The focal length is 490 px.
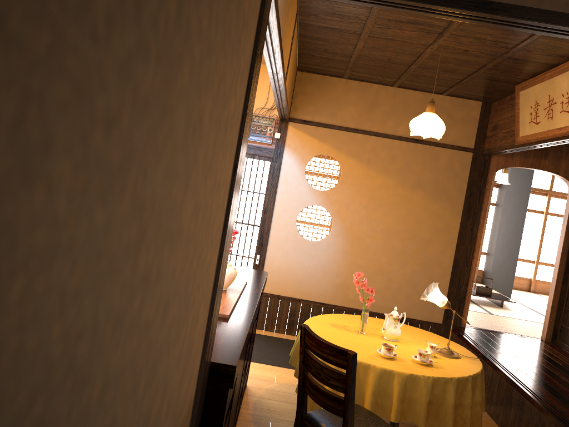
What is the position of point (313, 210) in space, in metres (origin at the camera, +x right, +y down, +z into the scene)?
(0.98, 0.39, 16.48)

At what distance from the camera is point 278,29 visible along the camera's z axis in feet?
7.78

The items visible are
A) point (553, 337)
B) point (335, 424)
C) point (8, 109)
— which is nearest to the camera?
point (8, 109)

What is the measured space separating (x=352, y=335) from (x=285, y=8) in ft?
7.63

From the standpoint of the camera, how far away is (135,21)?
0.61m

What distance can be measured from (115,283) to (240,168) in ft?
3.81

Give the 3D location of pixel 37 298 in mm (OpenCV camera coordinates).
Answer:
(-241, 97, 481)

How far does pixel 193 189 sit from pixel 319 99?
4726mm

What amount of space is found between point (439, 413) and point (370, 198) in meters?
2.93

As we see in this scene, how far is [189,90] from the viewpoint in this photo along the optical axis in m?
0.93

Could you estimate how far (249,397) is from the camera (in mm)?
3912

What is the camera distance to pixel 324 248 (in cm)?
571

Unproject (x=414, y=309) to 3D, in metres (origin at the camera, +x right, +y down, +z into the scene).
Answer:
(1.51, 1.28, 5.71)

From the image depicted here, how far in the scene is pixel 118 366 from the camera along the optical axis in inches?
30.9

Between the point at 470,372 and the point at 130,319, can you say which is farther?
the point at 470,372

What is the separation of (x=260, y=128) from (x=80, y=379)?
16.9 feet

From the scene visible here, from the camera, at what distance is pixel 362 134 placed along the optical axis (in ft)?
18.6

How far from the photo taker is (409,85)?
5502 mm

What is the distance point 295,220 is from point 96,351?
5.06 metres

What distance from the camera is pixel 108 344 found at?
72 cm

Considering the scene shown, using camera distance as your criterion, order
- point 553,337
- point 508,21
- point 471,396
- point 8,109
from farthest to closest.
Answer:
point 553,337
point 471,396
point 508,21
point 8,109

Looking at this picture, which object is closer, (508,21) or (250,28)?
(250,28)

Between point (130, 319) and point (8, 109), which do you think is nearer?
point (8, 109)
